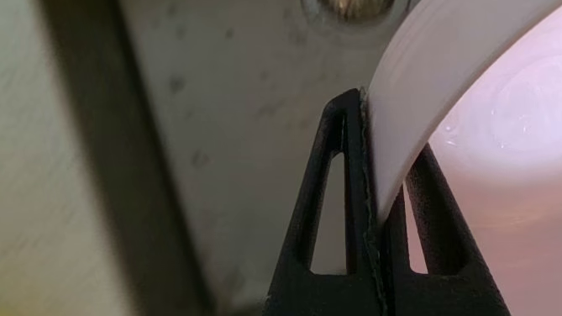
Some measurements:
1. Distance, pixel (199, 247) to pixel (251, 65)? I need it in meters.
0.189 m
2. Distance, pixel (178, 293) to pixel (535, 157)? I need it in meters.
0.341 m
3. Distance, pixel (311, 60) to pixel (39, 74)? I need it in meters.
0.292 m
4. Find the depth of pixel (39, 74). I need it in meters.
0.337 m
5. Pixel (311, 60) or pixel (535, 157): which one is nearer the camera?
Pixel (535, 157)
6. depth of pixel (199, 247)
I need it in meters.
0.541 m
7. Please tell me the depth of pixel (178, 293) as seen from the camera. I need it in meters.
0.458 m
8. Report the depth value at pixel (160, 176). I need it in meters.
0.535 m
